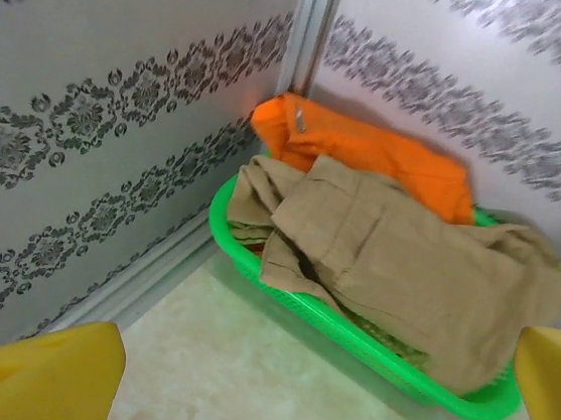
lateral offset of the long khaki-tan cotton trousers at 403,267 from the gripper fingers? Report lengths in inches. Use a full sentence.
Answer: The lateral move that lines the hand up with the long khaki-tan cotton trousers at 403,267 is 3.7 inches to the right.
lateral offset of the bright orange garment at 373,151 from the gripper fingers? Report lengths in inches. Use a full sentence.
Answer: The lateral move that lines the hand up with the bright orange garment at 373,151 is 2.7 inches to the right.
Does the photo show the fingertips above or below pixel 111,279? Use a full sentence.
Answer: In the photo, the fingertips are below pixel 111,279.
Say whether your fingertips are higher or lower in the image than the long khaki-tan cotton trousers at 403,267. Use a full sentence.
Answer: The fingertips are lower in the image.
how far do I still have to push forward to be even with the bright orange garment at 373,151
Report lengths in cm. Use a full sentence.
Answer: For the fingertips to be even with the bright orange garment at 373,151, the arm must advance 40.6 centimeters.
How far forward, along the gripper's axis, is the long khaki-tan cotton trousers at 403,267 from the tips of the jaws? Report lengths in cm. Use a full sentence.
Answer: Along the tool axis, the long khaki-tan cotton trousers at 403,267 sits beyond the tool tip by 29.2 centimeters.
